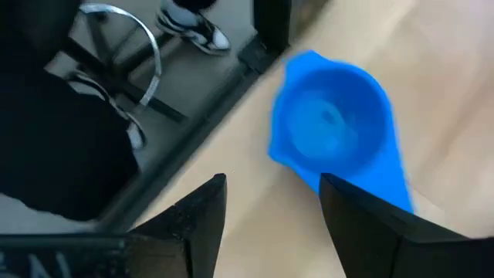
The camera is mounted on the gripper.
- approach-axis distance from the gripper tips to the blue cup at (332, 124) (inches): 1.8
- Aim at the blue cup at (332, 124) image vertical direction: up
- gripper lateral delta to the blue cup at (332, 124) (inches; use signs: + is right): +1.5
